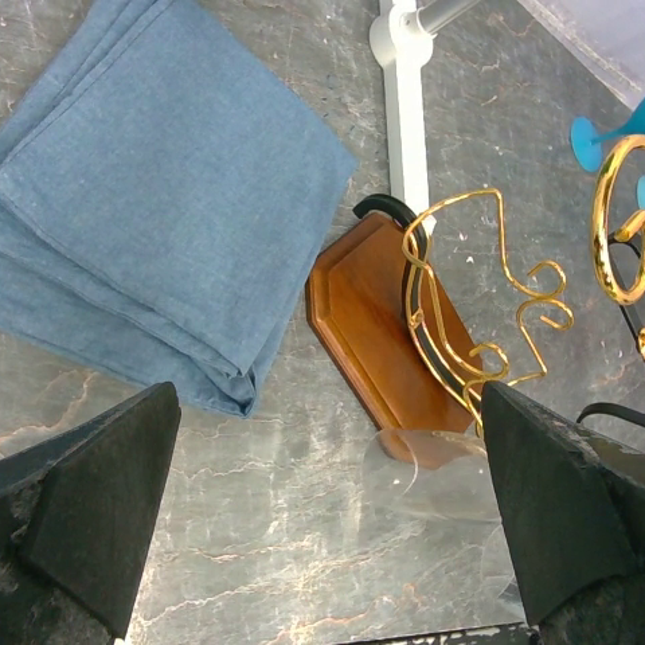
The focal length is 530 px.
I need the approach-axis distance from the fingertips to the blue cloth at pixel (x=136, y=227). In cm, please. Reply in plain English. 16.9 centimeters from the fingertips.
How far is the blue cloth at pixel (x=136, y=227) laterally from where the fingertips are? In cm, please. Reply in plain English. 11.8 centimeters to the left, more or less.
